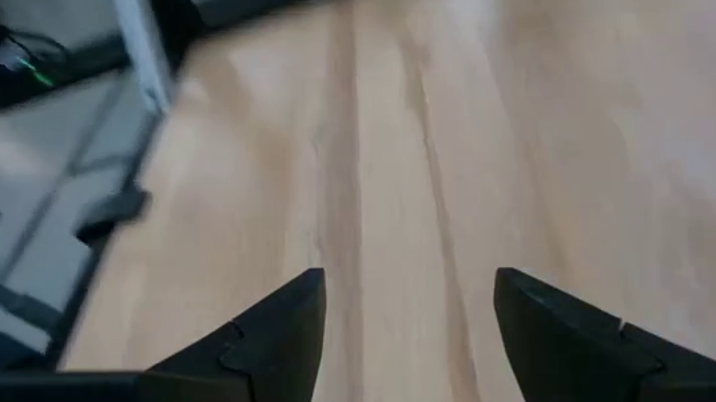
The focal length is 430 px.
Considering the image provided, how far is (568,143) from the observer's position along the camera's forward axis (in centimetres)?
22.5

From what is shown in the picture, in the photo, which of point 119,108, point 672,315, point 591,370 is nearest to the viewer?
point 591,370

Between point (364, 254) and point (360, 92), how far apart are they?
0.142 m

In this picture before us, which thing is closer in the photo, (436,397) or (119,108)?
(436,397)

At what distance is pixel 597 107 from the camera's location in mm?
234

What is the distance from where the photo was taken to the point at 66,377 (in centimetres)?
3.5

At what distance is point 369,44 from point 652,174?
23.5 cm

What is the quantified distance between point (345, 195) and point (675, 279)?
16.5 cm

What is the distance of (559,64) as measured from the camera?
26.5 centimetres

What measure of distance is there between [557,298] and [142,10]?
444 mm

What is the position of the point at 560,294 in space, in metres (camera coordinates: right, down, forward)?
(0.041, 0.019, 0.085)

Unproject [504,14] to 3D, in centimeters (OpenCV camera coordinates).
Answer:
(10.8, -13.8, 31.9)

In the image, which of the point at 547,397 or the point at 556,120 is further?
the point at 556,120

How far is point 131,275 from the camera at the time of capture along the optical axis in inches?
10.96

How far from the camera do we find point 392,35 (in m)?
0.354

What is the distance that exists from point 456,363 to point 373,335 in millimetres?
40

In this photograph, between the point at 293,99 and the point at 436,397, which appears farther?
the point at 293,99

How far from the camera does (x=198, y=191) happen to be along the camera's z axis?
31.0 cm

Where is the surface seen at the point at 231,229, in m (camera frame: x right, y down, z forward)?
(-0.079, 0.018, 0.273)

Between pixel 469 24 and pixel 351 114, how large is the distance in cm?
11.6

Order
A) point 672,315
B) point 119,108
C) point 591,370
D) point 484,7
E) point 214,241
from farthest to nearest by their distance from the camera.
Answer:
point 119,108
point 484,7
point 214,241
point 672,315
point 591,370

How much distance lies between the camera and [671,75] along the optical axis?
0.753 feet

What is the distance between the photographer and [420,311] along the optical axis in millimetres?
195
